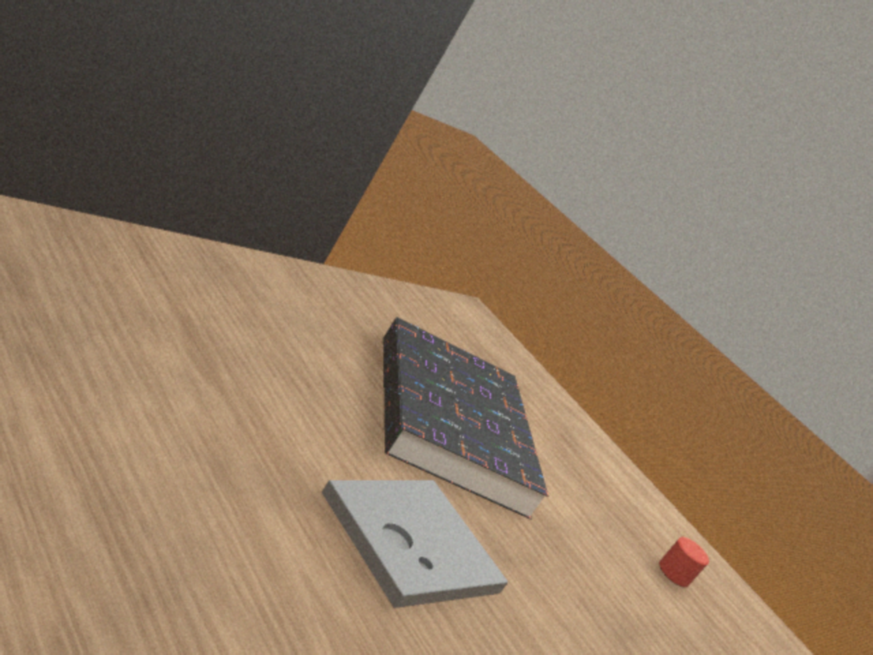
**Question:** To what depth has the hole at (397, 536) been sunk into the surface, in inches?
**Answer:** 0.2 inches

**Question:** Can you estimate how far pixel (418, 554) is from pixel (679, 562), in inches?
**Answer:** 10.8 inches

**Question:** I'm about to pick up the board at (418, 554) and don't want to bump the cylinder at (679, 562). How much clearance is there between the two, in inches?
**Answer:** 8.2 inches

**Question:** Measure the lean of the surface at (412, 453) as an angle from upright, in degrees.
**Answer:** 1°

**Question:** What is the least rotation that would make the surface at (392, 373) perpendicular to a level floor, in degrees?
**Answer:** 2°

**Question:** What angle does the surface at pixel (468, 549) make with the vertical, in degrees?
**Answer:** 90°

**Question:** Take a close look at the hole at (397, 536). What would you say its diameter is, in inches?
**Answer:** 0.9 inches

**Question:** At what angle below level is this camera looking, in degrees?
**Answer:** 21°

